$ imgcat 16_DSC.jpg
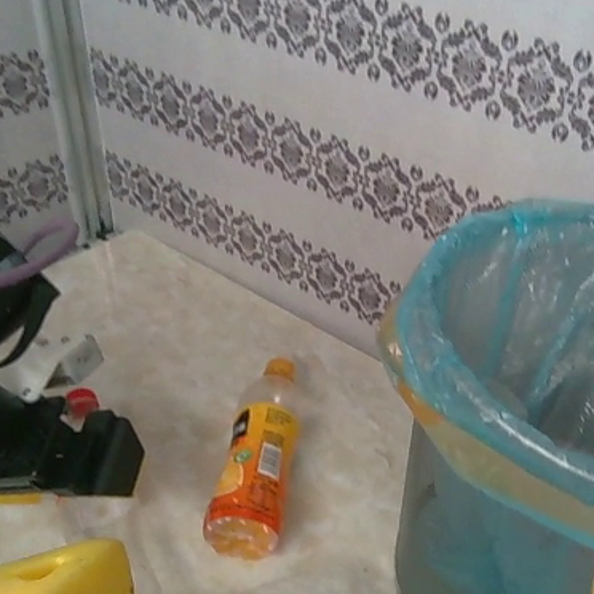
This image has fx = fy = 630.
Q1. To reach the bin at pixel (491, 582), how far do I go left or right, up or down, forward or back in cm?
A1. 8.0 to the right, 23.2 down, 21.0 forward

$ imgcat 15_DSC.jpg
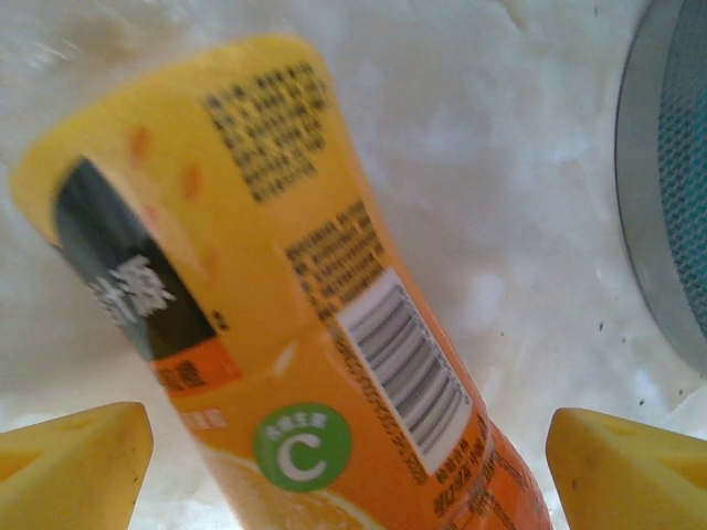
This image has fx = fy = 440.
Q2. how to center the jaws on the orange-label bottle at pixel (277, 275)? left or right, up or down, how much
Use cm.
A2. 1.1 to the left, 4.2 up

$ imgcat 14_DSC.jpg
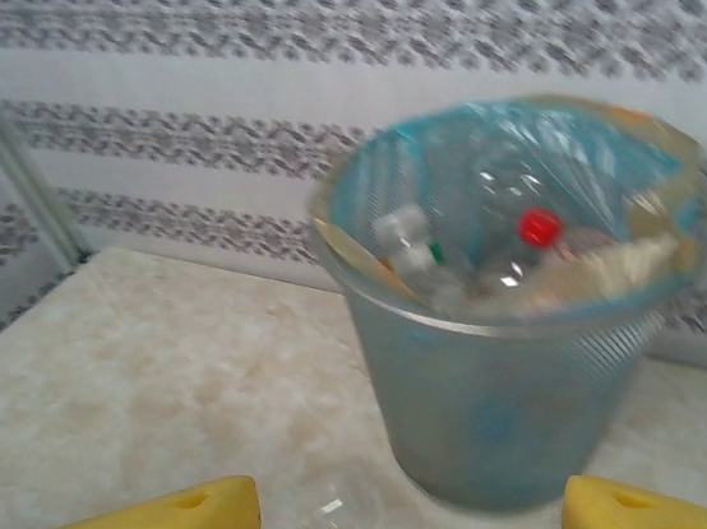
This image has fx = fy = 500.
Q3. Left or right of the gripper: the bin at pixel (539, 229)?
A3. right

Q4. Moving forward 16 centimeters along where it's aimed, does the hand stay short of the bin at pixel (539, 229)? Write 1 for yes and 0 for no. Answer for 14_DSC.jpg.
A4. 1

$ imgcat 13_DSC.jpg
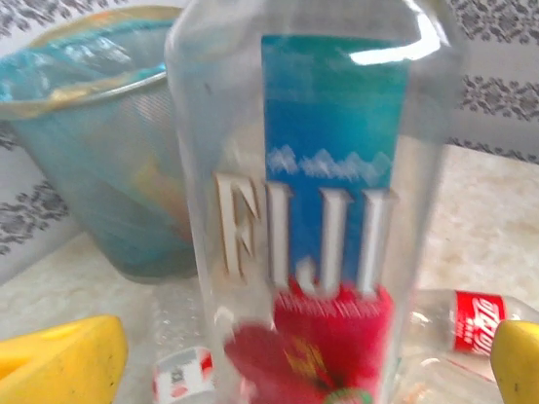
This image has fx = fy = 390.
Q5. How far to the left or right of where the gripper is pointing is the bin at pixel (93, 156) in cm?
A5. 21.9 to the left

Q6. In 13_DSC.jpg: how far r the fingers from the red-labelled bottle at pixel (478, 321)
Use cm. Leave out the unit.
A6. 33.3

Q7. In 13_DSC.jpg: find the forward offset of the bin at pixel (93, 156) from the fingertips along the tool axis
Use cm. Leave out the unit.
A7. 29.6

